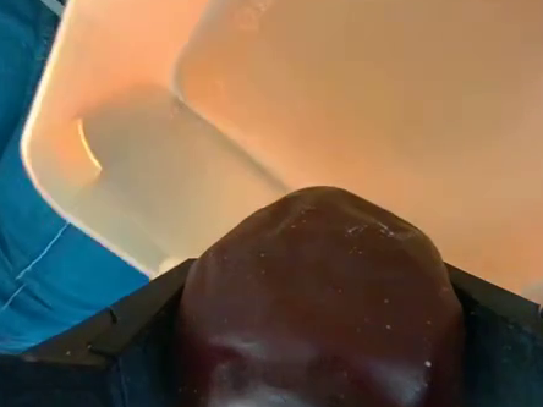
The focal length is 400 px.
Let me know the depth of the dark-red fruit @ 318,313. Answer in m. Just the number. Answer: 0.069
What distance separates the dark-red fruit @ 318,313 from the orange tray @ 389,93 (m)? Just the number. Answer: 0.092
depth check: pixel 258,168 beyond the orange tray @ 389,93? True or false? Answer: True
So how far away from us is pixel 406,313 in this picture (m)? Just the number. Answer: 0.070
What's the camera's distance to pixel 319,336 (m)? Just the number. Answer: 0.067
Who's farther from the camera here, pixel 229,147 or pixel 40,292? Answer: pixel 40,292
